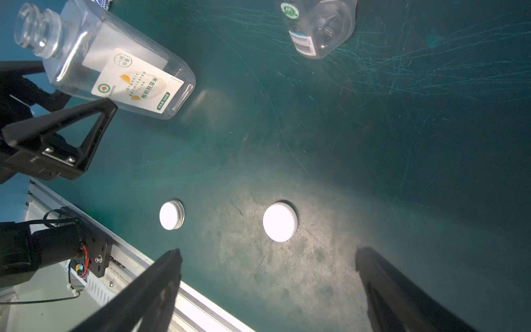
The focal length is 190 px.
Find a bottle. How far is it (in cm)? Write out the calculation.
Location: (100, 59)
Edges: (76, 96), (124, 22)
Size in pixels = sqrt((124 - 76)^2 + (96 - 22)^2) = 88 px
Real size ≈ 9.2 cm
Distance = focal length * real size / size in pixels = 190 * 9.2 / 88 = 19.9 cm
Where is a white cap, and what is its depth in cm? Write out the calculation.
Location: (279, 216)
Edges: (267, 208), (292, 234)
Size in pixels = sqrt((292 - 267)^2 + (234 - 208)^2) = 36 px
Real size ≈ 3.9 cm
Distance = focal length * real size / size in pixels = 190 * 3.9 / 36 = 20.6 cm
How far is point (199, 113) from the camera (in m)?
0.292
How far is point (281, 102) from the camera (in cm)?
23.8
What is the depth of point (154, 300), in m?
0.077
